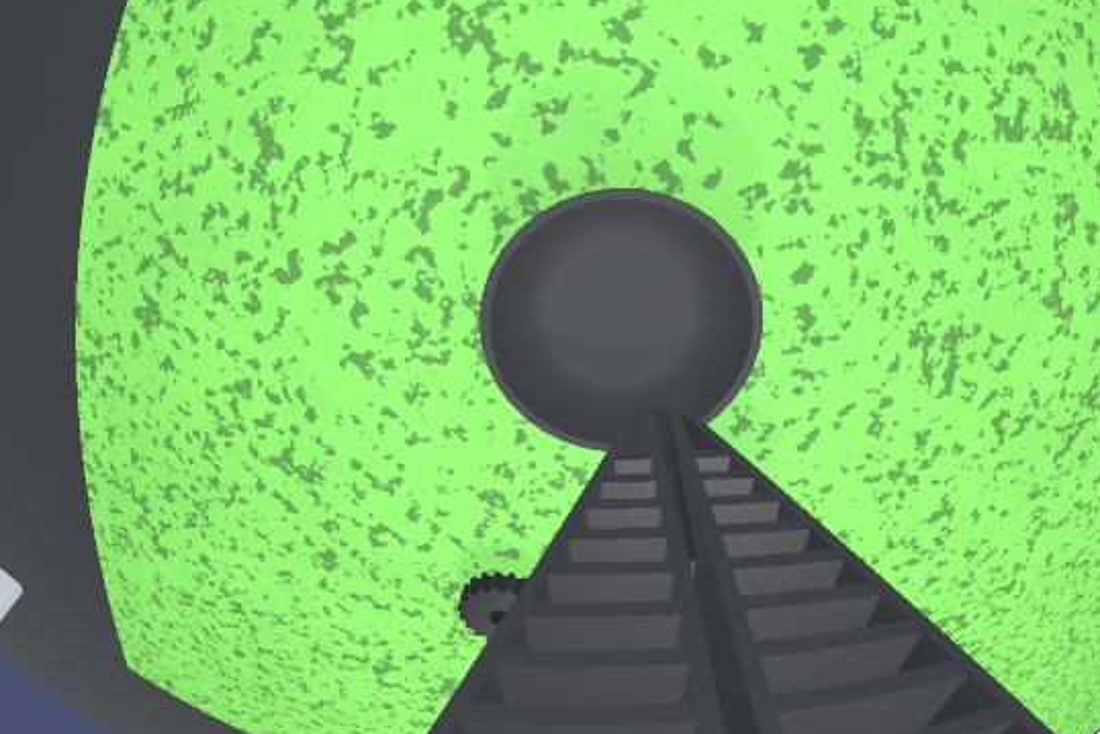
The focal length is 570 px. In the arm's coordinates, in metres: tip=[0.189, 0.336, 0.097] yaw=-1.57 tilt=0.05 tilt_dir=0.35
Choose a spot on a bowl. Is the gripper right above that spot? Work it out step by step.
Bowl: pixel (618, 313)
Spot straight below the gripper: (634, 294)
Offset right in the picture ≈ -0.005 m
Offset up in the picture ≈ -0.007 m
Picture right, in the arm's axes = (cos(yaw), sin(yaw)) = (cos(-1.57), sin(-1.57)) = (0.001, -1.000)
Picture up, in the arm's axes = (-sin(yaw), cos(yaw)) = (1.000, 0.001)
Move = offset right × picture right + offset up × picture up = -0.005 × (0.001, -1.000) + (-0.007) × (1.000, 0.001) = (-0.007, 0.005) m
New position = tip + move = (0.189, 0.336) + (-0.007, 0.005) = (0.182, 0.341) m
Length of the move = √((-0.007)² + 0.005²) = 0.009 m
Lined up (within 0.02 m)? 0.009 < 0.02, so yes
